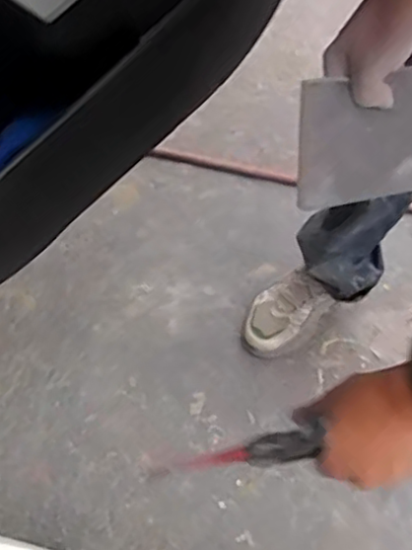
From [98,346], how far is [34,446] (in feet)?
0.619

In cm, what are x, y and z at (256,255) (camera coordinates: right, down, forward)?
(8.9, -3.4, 116.5)

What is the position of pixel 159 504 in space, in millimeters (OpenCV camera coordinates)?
(-72, 353, 1011)

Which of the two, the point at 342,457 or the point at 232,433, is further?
the point at 232,433

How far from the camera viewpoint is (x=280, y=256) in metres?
1.163

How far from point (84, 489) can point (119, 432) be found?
10.2 cm

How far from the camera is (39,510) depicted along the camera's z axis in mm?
1008

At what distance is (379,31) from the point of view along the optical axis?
1.496 feet

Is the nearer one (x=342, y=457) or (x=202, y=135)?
(x=342, y=457)

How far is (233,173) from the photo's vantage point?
122.3cm

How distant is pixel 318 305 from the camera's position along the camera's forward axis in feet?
3.427

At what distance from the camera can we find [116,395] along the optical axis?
42.31 inches

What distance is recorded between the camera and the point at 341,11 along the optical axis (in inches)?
55.45

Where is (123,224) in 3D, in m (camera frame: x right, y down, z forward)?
(-0.145, -0.088, 1.186)

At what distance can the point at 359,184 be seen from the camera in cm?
52.9

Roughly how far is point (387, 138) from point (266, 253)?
0.650 meters

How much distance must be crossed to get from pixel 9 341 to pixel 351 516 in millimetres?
623

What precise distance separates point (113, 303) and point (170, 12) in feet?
1.941

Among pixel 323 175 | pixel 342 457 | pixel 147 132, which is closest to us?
pixel 342 457

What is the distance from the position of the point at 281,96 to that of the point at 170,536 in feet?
2.676

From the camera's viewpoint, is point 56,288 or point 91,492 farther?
point 56,288

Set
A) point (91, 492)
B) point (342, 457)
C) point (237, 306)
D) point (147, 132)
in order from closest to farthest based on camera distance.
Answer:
point (342, 457) < point (147, 132) < point (91, 492) < point (237, 306)

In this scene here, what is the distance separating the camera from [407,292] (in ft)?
3.629
